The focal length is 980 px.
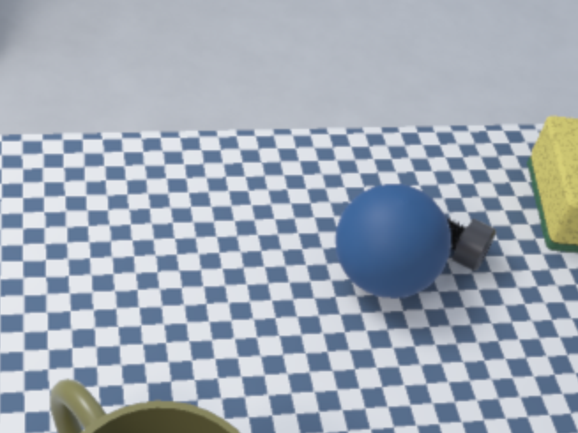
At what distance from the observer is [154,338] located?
459 mm

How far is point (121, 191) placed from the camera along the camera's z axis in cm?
52.2

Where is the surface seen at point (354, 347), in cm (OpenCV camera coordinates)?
(3.2, 6.3, 47.2)

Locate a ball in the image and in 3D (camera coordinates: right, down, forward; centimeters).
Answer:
[393, 241], at (4.8, 1.2, 45.7)

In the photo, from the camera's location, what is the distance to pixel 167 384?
0.44 metres

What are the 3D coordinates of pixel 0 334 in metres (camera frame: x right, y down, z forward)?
(-0.134, 0.055, 0.448)

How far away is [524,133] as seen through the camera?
23.73 inches

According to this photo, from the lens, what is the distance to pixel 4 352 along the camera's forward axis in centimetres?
44.1

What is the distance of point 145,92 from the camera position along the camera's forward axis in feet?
5.19

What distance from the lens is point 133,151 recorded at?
54.4cm

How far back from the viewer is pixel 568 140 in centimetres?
54.5
